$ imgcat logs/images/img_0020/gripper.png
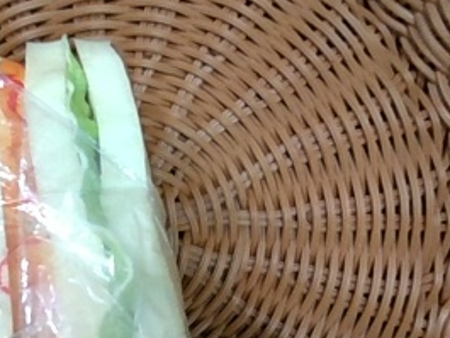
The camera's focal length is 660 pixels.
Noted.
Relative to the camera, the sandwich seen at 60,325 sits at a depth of 13.1 centimeters.
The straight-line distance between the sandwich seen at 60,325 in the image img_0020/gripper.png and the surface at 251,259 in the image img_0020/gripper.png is 9.9 centimeters.
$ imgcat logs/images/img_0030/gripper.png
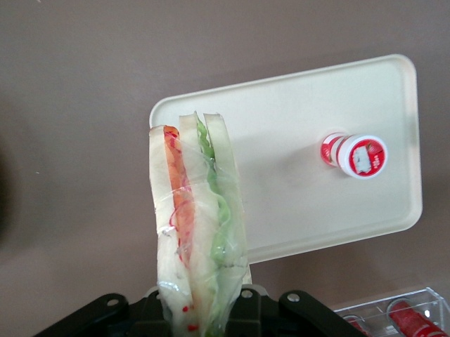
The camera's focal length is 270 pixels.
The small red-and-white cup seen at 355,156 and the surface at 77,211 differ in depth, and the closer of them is the small red-and-white cup seen at 355,156.
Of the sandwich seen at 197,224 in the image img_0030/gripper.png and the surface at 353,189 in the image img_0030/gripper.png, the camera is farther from the surface at 353,189 in the image img_0030/gripper.png.
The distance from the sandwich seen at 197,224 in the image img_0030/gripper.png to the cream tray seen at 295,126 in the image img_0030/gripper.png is 30.8 centimeters.
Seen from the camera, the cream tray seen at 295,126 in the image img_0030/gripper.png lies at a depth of 39.0 centimeters.
